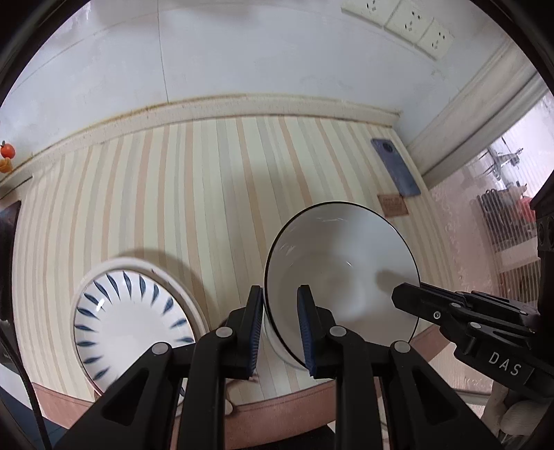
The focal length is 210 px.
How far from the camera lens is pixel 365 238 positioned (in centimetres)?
15.3

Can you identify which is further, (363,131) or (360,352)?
(363,131)

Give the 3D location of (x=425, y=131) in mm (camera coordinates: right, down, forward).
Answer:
(379, -270, 396)

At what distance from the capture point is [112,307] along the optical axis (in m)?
0.205

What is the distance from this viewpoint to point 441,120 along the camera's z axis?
0.339 m

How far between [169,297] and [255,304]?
0.164 metres

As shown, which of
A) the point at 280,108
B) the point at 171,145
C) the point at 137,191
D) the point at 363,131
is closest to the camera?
the point at 137,191

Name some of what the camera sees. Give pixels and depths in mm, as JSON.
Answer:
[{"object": "small brown label", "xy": [393, 204], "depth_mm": 368}, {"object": "blue phone", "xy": [395, 166], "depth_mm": 399}, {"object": "striped tablecloth", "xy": [207, 193], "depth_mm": 302}]

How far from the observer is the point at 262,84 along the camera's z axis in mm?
315

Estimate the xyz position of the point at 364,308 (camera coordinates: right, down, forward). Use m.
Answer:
(0.069, 0.058, 0.153)

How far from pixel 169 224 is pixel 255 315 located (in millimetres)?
240

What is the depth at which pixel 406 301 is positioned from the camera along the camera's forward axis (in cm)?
11.7

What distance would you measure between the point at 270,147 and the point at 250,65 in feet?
0.514

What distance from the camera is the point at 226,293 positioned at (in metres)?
0.265

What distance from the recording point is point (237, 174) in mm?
320

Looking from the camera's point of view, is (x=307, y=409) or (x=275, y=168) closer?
(x=307, y=409)

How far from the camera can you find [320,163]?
0.360 metres

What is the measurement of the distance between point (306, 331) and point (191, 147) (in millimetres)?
345
